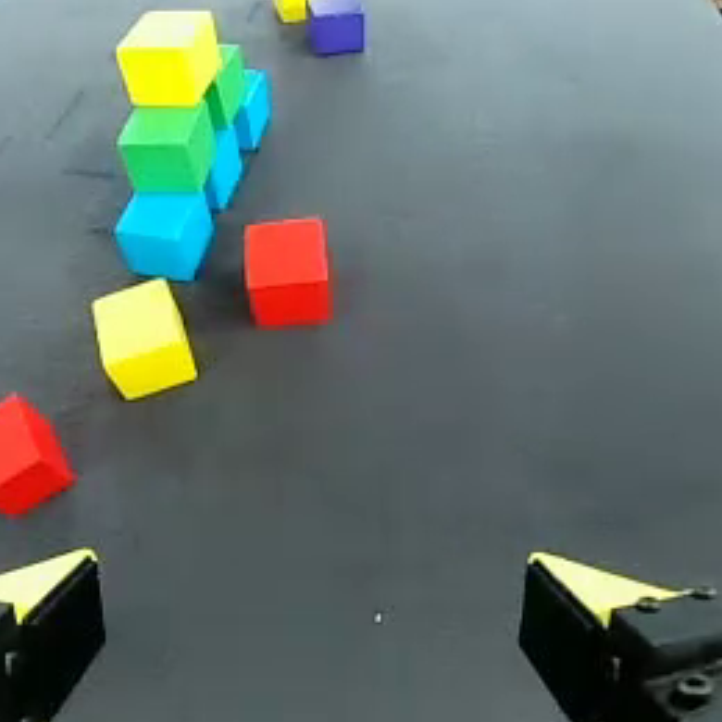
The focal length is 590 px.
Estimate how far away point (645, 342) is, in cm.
22.5
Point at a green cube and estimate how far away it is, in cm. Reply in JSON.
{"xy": [168, 143], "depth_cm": 21.3}
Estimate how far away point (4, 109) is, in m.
0.332
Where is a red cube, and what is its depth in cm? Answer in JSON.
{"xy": [15, 462], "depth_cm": 18.5}
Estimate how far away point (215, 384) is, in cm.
22.8
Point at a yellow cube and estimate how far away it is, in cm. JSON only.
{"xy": [145, 348], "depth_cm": 20.4}
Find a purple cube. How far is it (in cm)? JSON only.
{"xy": [334, 15], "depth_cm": 30.4}
